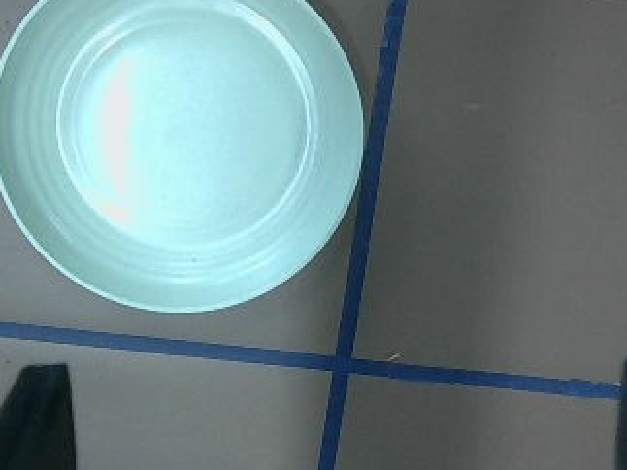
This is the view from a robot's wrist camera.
How far does the hand have to reach forward to get level with the plate near (175, 107)? I'd say 13.2 in.
How much left-right adjustment before the fingers are lined up with the plate near (175, 107)? It's 3.0 in left.
